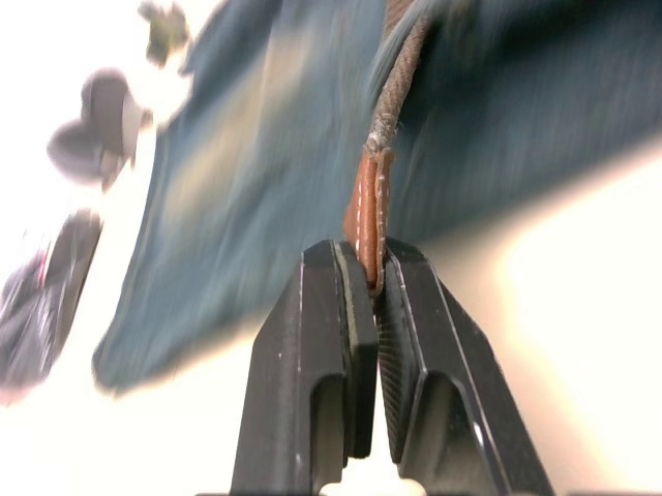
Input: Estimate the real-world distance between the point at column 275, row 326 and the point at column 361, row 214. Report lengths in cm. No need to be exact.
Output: It's about 3 cm.
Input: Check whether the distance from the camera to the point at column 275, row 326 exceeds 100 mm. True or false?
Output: False
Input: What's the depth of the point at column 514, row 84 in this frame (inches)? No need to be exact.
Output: Close to 5 in.
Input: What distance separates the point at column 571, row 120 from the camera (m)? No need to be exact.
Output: 0.11 m or so.
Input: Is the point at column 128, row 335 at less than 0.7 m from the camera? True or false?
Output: True
